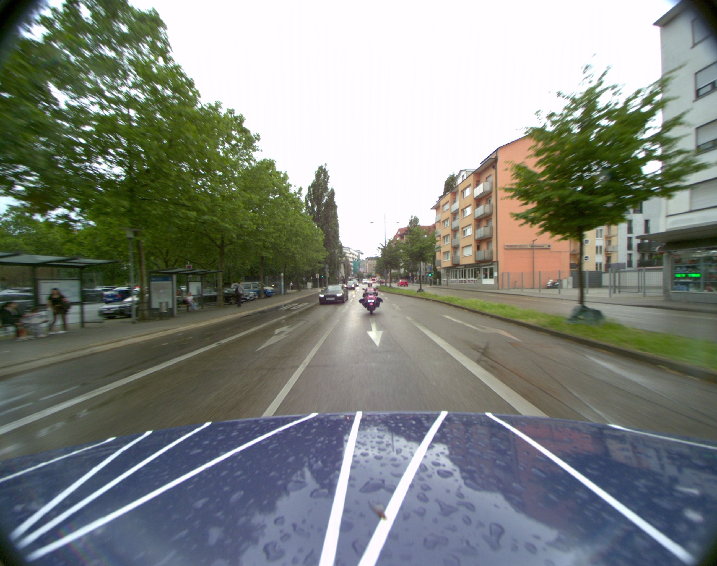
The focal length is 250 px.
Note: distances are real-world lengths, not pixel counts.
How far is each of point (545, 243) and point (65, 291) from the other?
41340 millimetres

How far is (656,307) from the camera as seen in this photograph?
13.4 metres

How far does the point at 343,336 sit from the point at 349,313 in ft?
19.3

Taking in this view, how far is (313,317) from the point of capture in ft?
42.4

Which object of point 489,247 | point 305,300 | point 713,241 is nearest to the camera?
point 713,241

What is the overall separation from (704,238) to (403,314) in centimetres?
1640

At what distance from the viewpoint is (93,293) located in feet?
35.6

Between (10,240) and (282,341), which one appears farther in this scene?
(10,240)

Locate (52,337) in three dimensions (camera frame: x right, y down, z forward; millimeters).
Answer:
(-11146, 1862, 9141)

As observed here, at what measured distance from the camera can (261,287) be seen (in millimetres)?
28703

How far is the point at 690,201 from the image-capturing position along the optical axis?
13684 mm

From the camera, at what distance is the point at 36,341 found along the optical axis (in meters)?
8.58

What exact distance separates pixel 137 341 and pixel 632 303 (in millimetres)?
24554

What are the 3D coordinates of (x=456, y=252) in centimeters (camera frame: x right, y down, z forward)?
(1643, -570, 4290)

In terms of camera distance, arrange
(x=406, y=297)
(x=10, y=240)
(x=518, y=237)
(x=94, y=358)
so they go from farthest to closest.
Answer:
(x=10, y=240)
(x=518, y=237)
(x=406, y=297)
(x=94, y=358)

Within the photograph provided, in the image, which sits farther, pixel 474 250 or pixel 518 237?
pixel 474 250

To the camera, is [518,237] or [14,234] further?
[14,234]

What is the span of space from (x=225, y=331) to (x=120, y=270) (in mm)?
65307

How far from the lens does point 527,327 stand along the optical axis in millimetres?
7541

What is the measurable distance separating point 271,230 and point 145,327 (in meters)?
9.67

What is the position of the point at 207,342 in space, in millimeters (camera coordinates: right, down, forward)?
(-4797, 1790, 7944)

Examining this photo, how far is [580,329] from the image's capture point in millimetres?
6481

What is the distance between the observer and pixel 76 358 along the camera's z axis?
6291 mm
